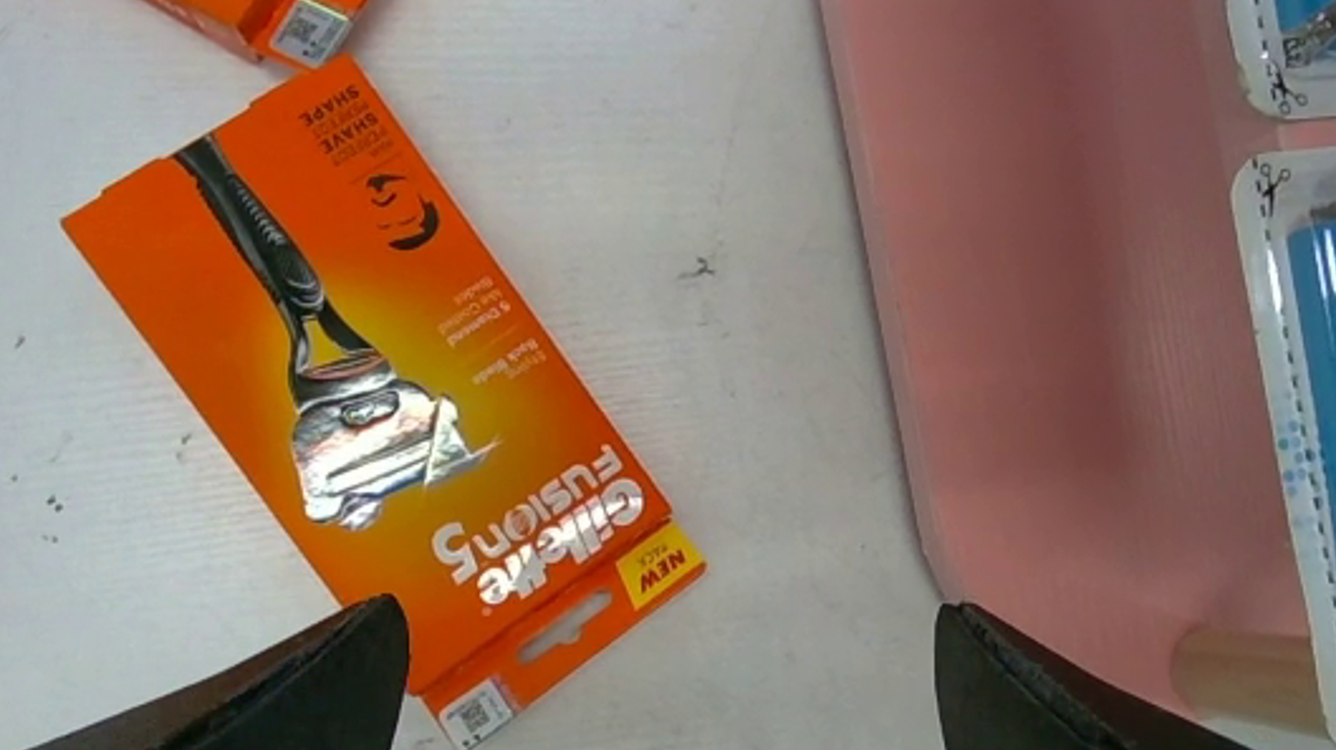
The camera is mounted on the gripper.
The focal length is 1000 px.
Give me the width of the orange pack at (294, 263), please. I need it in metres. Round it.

It's about 0.10 m across.

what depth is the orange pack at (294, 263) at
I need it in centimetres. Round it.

Looks like 30 cm.

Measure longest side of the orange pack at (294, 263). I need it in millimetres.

Around 195 mm long.

